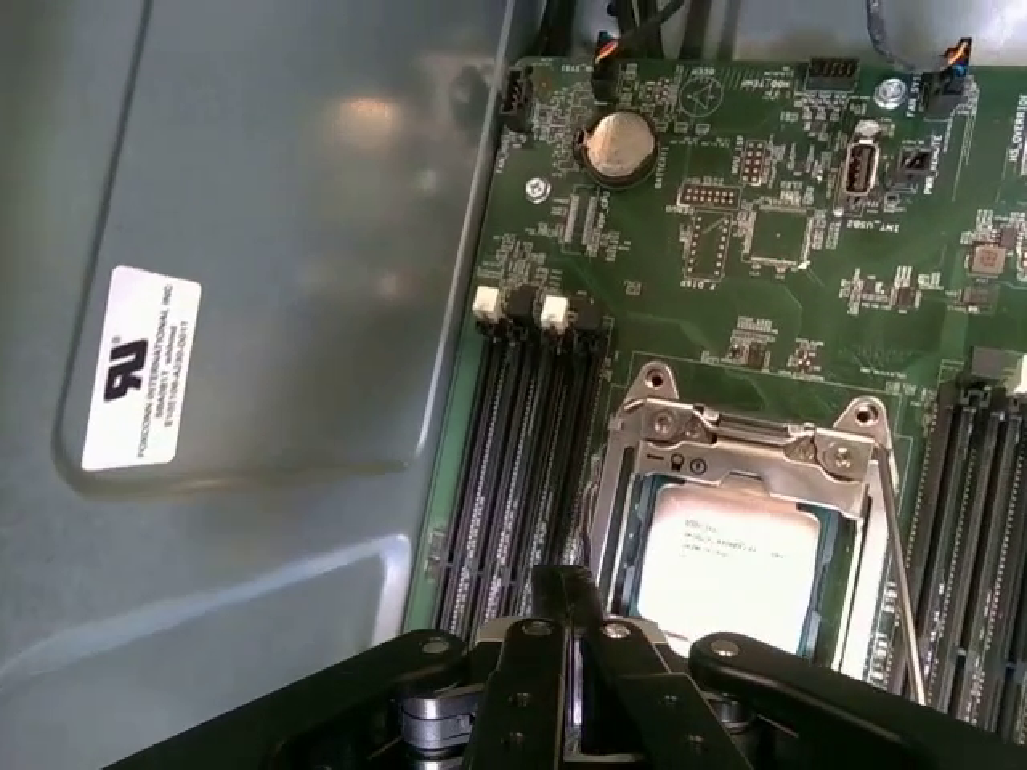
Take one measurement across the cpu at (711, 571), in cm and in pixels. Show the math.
Physical span ≈ 4.4 cm
Edge pixels: (642, 564), (814, 583)
Span in the image = √((814 − 642)² + (583 − 564)²) = 173 px
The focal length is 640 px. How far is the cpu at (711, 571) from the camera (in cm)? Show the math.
Depth = focal length × physical span ÷ span in the image = 640 × 4.4 ÷ 173 = 16.3 cm
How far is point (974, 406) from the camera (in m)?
0.151
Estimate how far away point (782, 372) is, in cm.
17.3
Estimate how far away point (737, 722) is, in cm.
10.0
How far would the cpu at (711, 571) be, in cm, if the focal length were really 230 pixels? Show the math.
Depth = focal length × physical span ÷ span in the image = 230 × 4.4 ÷ 173 = 5.8 cm
